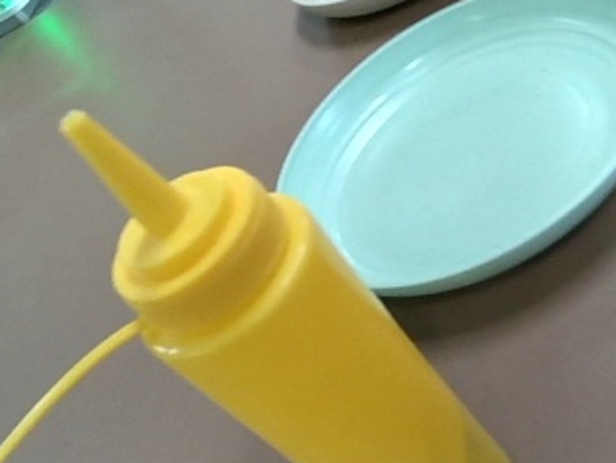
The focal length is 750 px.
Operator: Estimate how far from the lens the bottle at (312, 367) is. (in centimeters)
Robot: 16.4 centimeters
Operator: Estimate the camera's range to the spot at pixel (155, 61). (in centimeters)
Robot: 70.6 centimeters
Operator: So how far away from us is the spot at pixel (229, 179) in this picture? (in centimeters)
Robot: 16.0 centimeters
